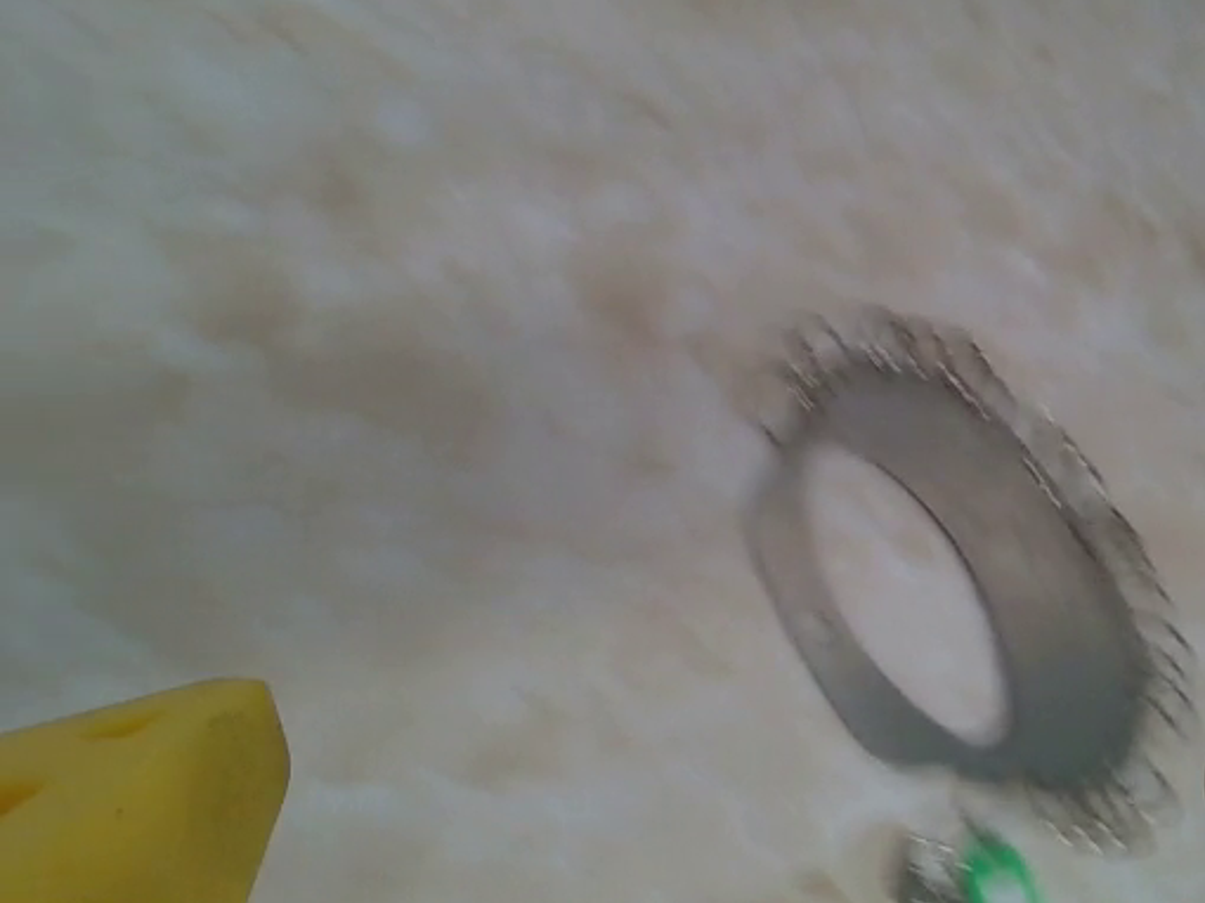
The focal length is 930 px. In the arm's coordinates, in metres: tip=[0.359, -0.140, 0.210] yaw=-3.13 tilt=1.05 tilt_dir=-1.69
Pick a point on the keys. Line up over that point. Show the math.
Keys: at (981, 897)
Where the gripper would land: (585, 901)
Gap right in the image ≈ 0.117 m
Gap up in the image ≈ 0.004 m
Image right, in the arm's axes = (cos(yaw), sin(yaw)) = (cos(-3.13), sin(-3.13)) = (-1.000, -0.012)
Image up, in the arm's axes = (-sin(yaw), cos(yaw)) = (0.012, -1.000)
Move = gap right · image right + gap up · image up = 0.117 · (-1.000, -0.012) + 0.004 · (0.012, -1.000) = (-0.117, -0.005) m
New position = tip + move = (0.359, -0.140) + (-0.117, -0.005) = (0.242, -0.145) m
Length of the move = √((-0.117)² + (-0.005)²) = 0.117 m
Already lined up (within 0.02 m)? 0.117 ≥ 0.02, so no
